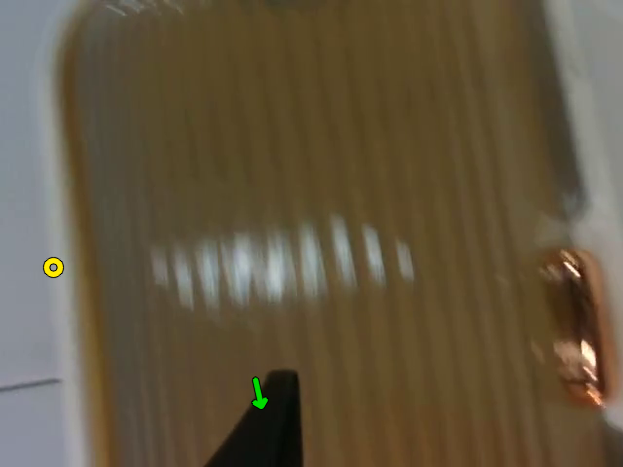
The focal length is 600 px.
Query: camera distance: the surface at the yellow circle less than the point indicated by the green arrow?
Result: no
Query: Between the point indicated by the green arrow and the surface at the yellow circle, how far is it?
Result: approx. 37.4 centimetres
